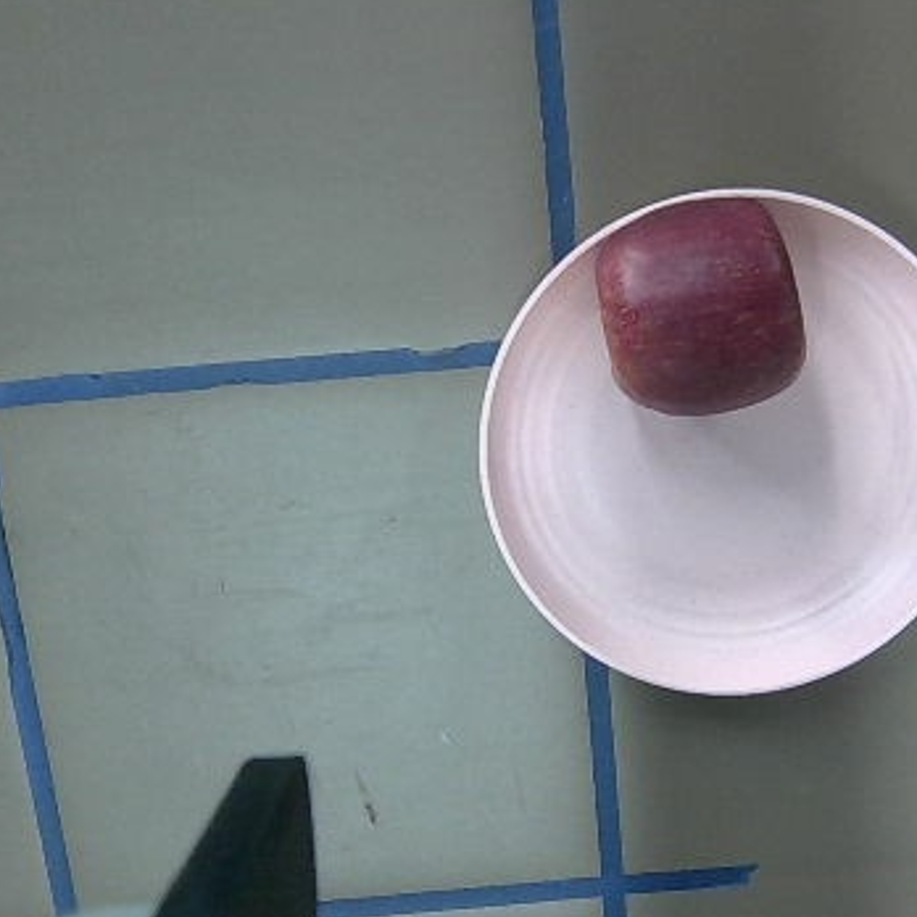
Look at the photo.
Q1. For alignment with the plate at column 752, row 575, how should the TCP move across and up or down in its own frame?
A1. It's 5 centimetres right and 7 centimetres down.

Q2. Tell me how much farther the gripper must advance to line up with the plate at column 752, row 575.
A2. About 34 centimetres, forward only.

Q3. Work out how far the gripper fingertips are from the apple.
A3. About 26 centimetres from the apple.

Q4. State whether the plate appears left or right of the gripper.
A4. Easy: right.

